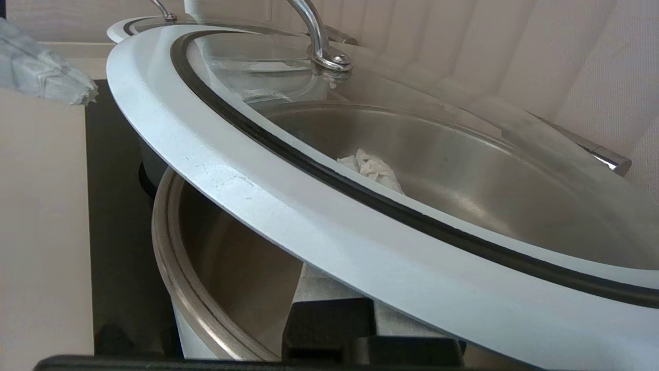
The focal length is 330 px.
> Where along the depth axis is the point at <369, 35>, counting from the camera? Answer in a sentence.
The camera is separated from the point at <369, 35> by 591mm.
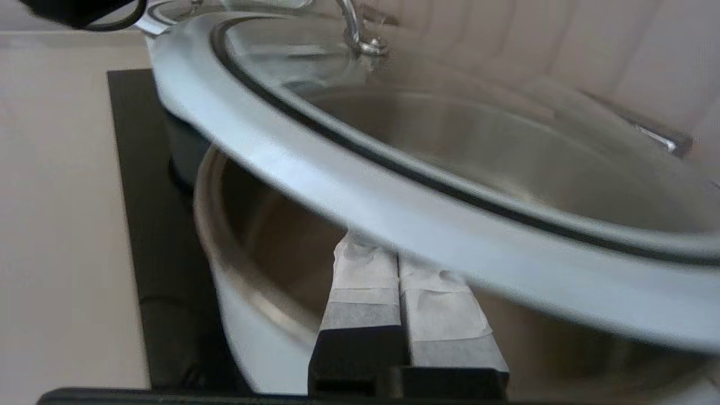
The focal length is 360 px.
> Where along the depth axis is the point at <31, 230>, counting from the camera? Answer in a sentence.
The camera is separated from the point at <31, 230> by 316mm.
